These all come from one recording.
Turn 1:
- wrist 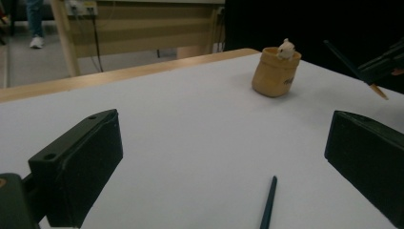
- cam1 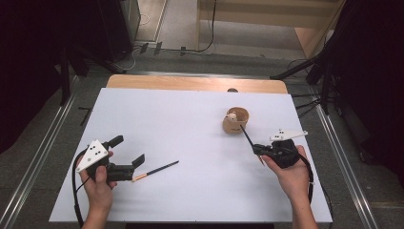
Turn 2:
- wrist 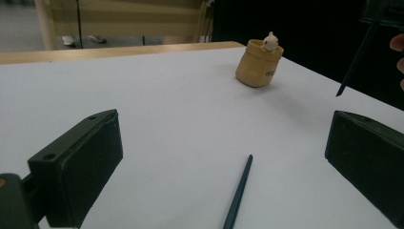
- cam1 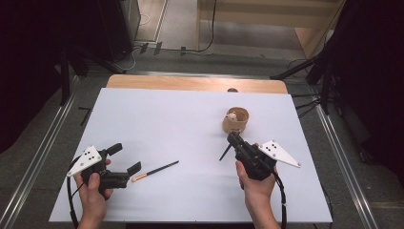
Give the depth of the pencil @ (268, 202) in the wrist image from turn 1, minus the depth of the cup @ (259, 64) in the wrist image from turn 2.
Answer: -8in.
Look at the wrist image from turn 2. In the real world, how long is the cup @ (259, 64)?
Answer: 4in.
